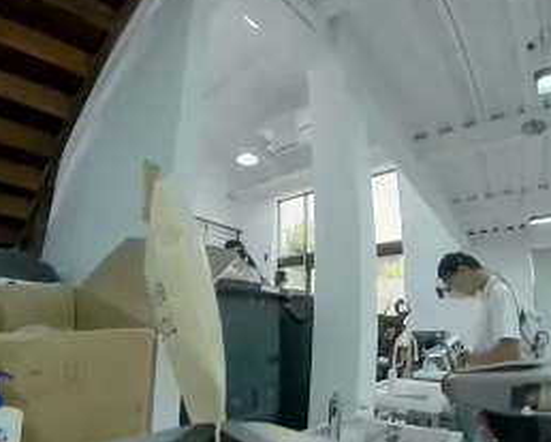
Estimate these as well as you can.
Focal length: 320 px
**Question:** Distance of pixel 163,374 from the lens? Roughly is fine.
**Answer:** 0.8 meters

**Question:** Does the camera see pixel 445,11 from a shorter distance than pixel 150,35? True or false?
**Answer:** false

**Question:** Work out how far pixel 291,112 is from pixel 163,374. Roughly is fine.
**Answer:** 4.9 meters

**Question:** Distance from camera to pixel 291,112 minus distance to pixel 28,244: what is it? Roughly is fine.
**Answer:** 3.3 meters

**Question:** From the camera, how far is pixel 455,193? Roughly is fine.
**Answer:** 4.3 meters

